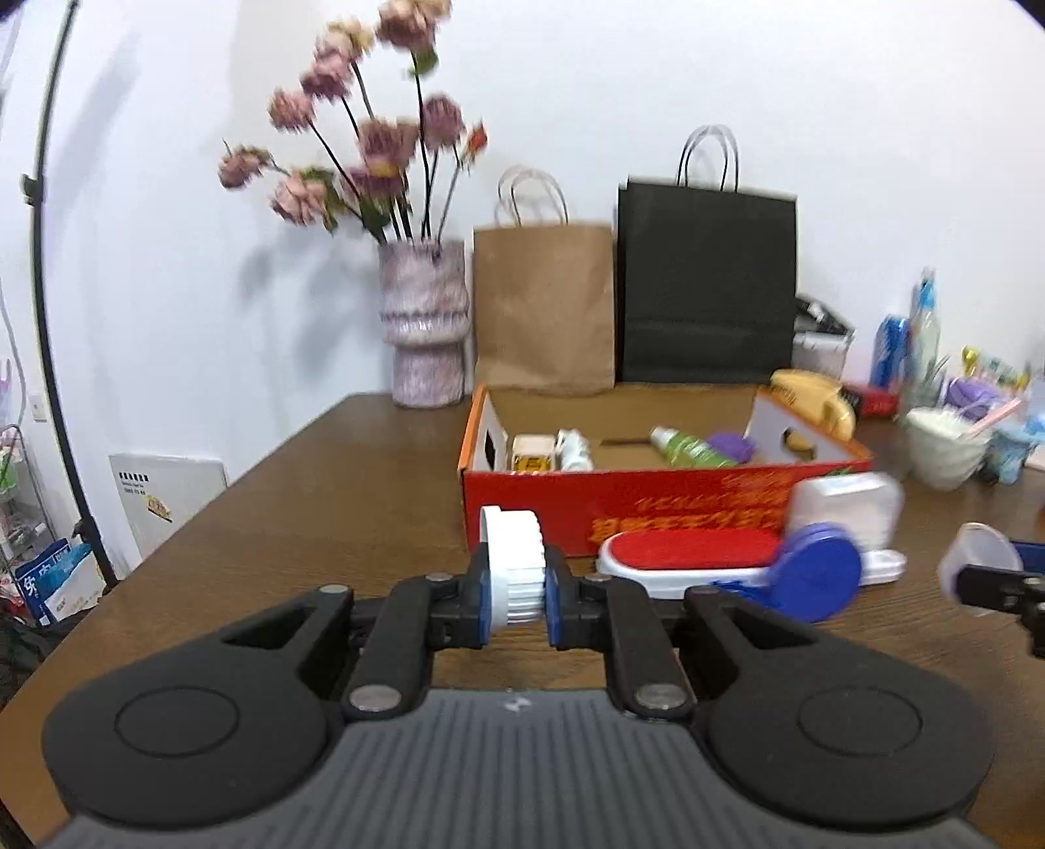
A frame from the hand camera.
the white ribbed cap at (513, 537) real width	15 mm.
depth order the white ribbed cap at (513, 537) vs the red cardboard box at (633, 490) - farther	The red cardboard box.
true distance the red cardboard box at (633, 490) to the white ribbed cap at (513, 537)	194 mm.
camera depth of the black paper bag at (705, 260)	591 mm.
